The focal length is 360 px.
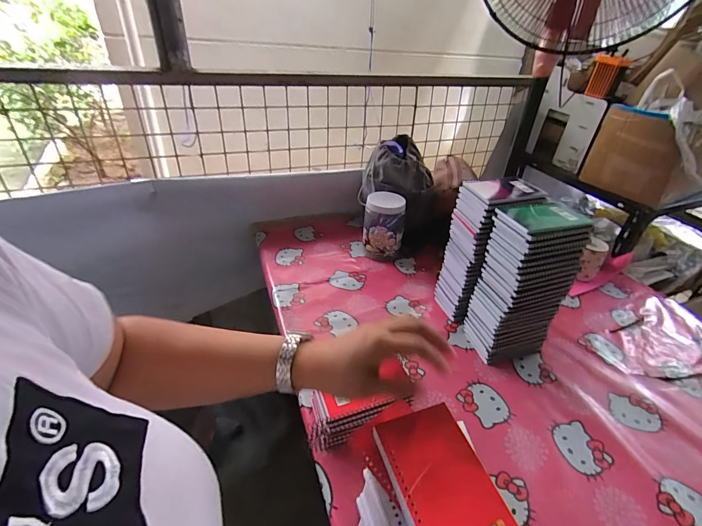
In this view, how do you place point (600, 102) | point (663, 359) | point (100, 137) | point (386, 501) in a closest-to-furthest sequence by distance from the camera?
point (386, 501) < point (663, 359) < point (100, 137) < point (600, 102)

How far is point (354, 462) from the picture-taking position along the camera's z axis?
523 mm

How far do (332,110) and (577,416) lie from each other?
884mm

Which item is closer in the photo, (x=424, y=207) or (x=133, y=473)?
(x=133, y=473)

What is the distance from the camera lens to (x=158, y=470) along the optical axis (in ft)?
0.773

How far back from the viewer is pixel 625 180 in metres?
0.884

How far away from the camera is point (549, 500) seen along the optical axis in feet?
1.584

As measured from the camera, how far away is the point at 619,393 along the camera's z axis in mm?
620

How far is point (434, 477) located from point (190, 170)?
87.4 cm

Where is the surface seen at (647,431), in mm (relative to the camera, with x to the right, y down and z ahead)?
(486, 274, 566)

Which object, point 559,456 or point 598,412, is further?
point 598,412

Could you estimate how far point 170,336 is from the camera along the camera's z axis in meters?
0.385

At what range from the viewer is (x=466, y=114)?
1.133 meters

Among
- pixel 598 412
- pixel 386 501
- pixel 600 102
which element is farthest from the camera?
pixel 600 102

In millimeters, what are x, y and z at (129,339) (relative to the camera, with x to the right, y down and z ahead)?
(-217, 75, 376)

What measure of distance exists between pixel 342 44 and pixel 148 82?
1.646m

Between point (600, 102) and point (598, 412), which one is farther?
point (600, 102)

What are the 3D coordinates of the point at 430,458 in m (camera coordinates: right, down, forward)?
(0.075, 0.181, 0.336)

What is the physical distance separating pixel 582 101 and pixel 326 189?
2.568ft

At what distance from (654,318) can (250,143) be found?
41.42 inches

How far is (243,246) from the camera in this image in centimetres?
104.1

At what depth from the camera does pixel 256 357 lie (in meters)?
0.368

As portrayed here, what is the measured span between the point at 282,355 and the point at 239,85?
73.1 cm
